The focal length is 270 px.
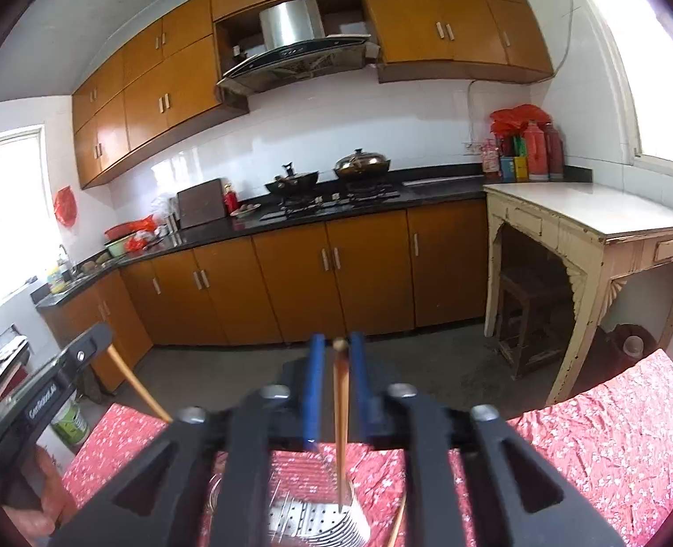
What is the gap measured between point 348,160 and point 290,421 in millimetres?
1346

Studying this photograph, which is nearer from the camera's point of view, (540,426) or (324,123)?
(540,426)

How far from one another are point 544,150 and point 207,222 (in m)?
2.170

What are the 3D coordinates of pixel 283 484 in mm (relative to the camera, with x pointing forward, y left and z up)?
(260, 66, -263)

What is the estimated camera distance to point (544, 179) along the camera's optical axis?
1.132 meters

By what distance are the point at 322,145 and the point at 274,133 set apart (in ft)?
1.064

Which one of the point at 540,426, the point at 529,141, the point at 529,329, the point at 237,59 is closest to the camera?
the point at 540,426

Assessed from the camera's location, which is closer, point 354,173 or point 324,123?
point 354,173

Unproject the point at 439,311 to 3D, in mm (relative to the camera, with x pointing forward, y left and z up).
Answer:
(1333, -534, -198)

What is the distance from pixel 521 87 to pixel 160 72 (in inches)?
93.28

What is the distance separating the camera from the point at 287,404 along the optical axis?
7.5cm

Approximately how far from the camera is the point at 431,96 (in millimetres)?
1351

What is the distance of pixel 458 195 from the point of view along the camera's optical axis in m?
1.082

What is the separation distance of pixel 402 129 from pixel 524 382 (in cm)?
152.3

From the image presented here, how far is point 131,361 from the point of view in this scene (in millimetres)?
1396

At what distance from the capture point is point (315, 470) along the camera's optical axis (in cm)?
27.8

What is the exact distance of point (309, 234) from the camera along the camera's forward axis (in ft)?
3.994

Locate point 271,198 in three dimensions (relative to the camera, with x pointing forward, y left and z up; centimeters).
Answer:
(168.9, 41.9, 48.7)

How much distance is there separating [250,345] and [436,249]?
1198mm

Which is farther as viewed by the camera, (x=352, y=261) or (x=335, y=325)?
(x=335, y=325)

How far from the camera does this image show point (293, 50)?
3.166 feet

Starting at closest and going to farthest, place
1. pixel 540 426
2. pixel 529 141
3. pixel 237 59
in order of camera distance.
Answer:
pixel 540 426 → pixel 529 141 → pixel 237 59

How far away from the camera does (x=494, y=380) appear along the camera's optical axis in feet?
3.211
